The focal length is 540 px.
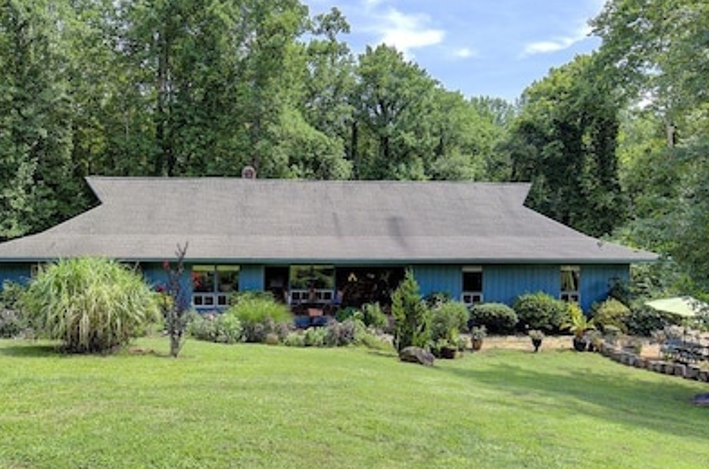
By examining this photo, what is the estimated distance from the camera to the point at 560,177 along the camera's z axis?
116ft

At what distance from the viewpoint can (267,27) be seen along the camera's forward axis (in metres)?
27.2

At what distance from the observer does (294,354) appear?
11.7 metres

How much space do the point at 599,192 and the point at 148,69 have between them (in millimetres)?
27498

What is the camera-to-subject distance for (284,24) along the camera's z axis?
2697cm

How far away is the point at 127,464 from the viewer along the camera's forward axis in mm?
4496

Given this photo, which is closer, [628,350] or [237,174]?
[628,350]

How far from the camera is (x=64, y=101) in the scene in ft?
85.3

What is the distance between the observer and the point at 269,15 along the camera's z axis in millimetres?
27106

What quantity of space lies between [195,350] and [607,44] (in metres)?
26.8

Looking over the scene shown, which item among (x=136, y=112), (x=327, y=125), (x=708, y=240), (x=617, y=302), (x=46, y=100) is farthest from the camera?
(x=327, y=125)

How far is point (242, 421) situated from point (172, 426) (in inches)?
30.4

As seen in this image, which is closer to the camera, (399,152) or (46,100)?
(46,100)

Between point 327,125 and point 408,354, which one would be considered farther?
point 327,125

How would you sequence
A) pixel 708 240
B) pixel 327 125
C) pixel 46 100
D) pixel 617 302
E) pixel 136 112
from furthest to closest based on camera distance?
pixel 327 125
pixel 136 112
pixel 46 100
pixel 617 302
pixel 708 240

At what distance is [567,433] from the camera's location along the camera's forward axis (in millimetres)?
7099

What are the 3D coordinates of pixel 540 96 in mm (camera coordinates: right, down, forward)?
(12429, -9464, 37775)

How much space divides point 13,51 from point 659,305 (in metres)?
28.5

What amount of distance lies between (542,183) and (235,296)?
25.7 meters

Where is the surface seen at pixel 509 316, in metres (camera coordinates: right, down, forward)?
(4.89, 2.60, 18.05)

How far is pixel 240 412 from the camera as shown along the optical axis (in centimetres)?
627

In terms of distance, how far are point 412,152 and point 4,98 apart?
23070 mm

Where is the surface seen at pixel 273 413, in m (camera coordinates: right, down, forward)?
(-0.98, 2.09, 6.32)
